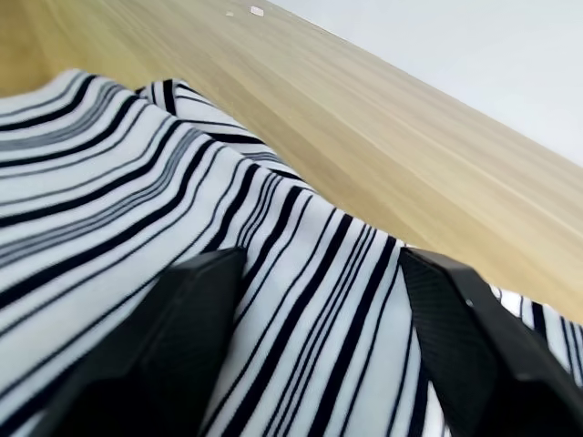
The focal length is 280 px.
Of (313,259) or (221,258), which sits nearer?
(221,258)

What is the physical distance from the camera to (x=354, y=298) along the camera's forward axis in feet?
0.323

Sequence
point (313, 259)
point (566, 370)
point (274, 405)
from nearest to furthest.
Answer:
point (566, 370) → point (274, 405) → point (313, 259)

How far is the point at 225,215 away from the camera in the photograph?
0.104 meters

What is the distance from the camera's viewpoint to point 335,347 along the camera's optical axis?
8.8cm

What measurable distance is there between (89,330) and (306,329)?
6.1 cm

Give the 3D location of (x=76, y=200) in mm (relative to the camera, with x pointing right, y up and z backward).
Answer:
(-77, 12, -96)

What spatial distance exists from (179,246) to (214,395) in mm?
47

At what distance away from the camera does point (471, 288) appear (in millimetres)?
64

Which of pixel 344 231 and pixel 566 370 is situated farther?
pixel 344 231

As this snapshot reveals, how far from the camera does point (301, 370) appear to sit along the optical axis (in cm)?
8.2

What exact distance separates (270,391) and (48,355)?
0.059 meters

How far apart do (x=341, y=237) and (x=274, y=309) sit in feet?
0.131

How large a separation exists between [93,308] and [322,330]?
2.66 inches

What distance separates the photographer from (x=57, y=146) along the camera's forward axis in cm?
11.1

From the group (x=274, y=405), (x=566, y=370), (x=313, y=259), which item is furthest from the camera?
(x=313, y=259)

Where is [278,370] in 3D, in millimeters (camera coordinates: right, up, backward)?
(-5, -40, -80)

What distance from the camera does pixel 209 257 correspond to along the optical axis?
7.6 cm

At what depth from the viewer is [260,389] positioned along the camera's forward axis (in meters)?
0.076

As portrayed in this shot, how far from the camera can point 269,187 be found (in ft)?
0.386

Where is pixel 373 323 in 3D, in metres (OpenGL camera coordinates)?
(0.026, -0.030, -0.094)

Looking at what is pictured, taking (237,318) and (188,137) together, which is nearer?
(237,318)

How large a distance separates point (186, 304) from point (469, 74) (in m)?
0.459
